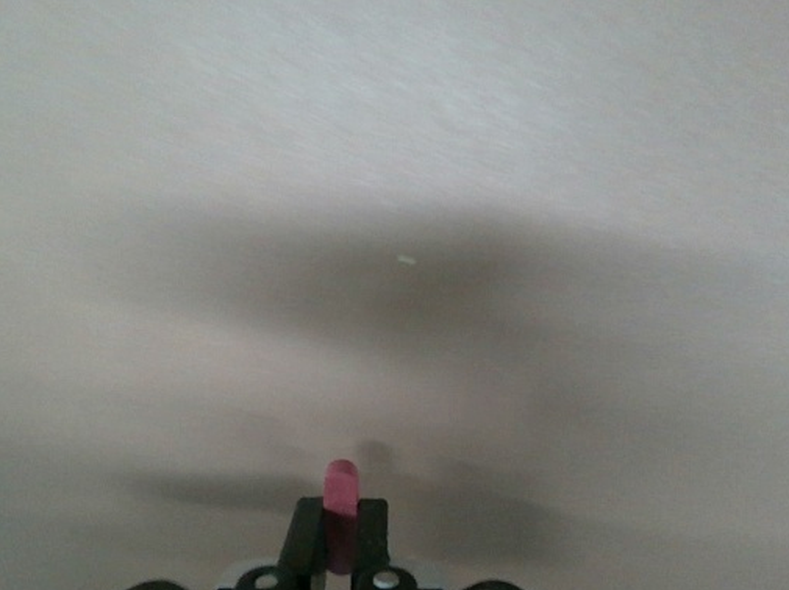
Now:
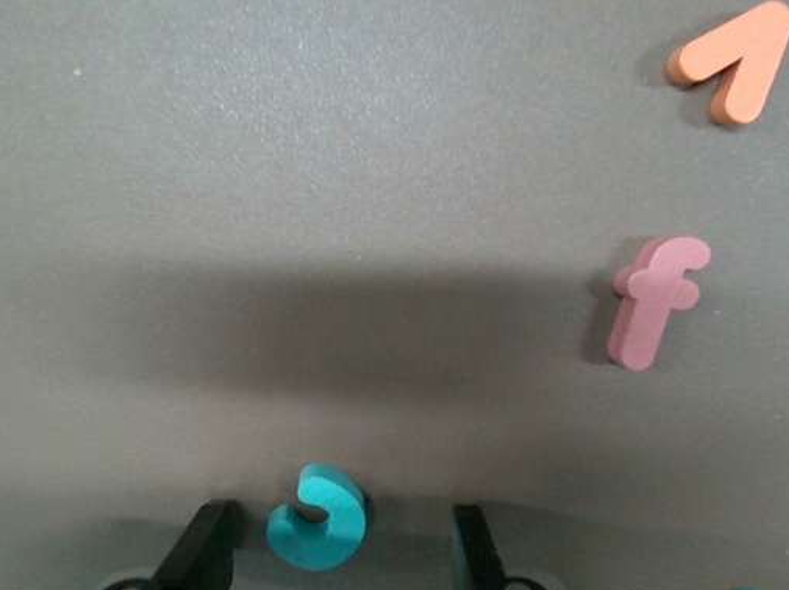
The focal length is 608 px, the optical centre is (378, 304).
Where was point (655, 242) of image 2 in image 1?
out of view
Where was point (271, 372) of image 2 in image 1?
out of view
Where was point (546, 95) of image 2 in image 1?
out of view
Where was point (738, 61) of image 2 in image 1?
out of view
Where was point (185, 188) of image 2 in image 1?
out of view
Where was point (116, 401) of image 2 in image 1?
out of view
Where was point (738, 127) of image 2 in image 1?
out of view
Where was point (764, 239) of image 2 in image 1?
out of view
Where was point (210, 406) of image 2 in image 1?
out of view
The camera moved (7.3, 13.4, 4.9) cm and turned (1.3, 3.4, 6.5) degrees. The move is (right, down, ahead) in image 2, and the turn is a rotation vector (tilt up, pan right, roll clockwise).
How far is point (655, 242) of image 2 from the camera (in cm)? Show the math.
Match in image 1: out of view, so can't triangulate
Estimated depth: about 14.1 cm
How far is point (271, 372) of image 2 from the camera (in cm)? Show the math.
Match in image 1: out of view, so can't triangulate
Estimated depth: about 14.9 cm
